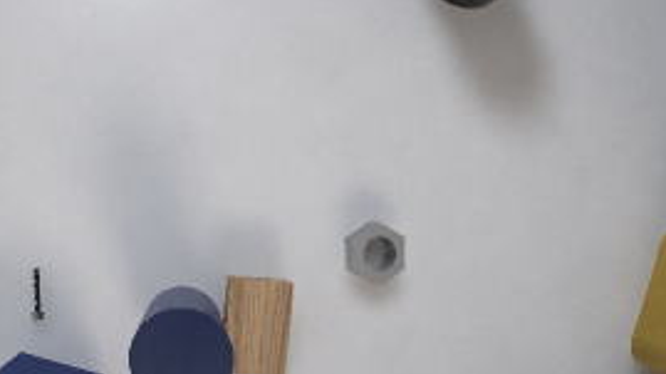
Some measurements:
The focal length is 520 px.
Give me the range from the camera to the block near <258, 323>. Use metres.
Around 0.272 m
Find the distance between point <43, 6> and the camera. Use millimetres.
Around 275 mm
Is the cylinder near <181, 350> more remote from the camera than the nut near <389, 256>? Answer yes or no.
No
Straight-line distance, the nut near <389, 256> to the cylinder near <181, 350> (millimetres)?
Around 147 mm
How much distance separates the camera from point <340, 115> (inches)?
Around 12.6 in
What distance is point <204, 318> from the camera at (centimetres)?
Around 21.1 cm
